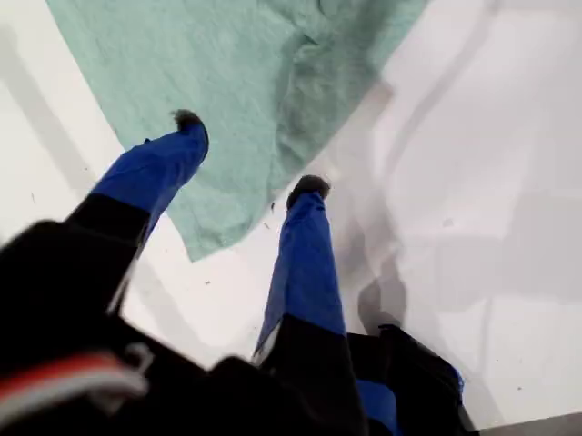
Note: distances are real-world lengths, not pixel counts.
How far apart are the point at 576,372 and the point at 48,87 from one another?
0.44 m

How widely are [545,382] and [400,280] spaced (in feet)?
0.38

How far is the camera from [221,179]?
1.118ft

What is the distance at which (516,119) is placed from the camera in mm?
251

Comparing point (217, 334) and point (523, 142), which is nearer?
point (523, 142)

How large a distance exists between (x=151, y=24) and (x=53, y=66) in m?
0.10

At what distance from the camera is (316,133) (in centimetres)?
30.2

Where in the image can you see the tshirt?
(237,64)

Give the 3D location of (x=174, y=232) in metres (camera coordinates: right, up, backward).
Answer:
(-0.096, -0.012, -0.376)

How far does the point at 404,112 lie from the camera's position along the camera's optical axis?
11.09 inches

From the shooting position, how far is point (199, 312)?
39.7 centimetres

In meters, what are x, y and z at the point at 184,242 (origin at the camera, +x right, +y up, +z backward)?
(-0.088, -0.021, -0.376)

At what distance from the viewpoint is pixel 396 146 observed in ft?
0.96

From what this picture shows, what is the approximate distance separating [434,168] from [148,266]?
25.4 cm

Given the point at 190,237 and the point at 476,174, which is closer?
the point at 476,174

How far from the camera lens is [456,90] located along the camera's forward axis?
26.0 centimetres

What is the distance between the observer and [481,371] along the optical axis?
1.067 feet
